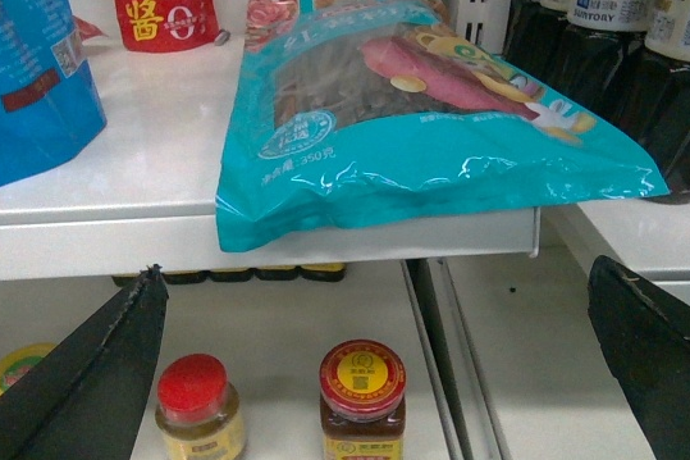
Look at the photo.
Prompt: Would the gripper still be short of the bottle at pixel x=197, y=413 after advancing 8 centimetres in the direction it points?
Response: Yes

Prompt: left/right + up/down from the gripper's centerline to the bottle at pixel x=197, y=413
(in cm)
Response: Translate 11 centimetres left and 29 centimetres down.

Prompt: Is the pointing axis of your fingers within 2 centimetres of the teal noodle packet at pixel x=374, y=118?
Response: No

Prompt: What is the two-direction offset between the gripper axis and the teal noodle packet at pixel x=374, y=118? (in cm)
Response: It's 2 centimetres right and 4 centimetres down in the gripper's frame.

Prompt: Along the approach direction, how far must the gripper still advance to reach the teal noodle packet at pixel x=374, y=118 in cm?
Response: It's 16 centimetres.

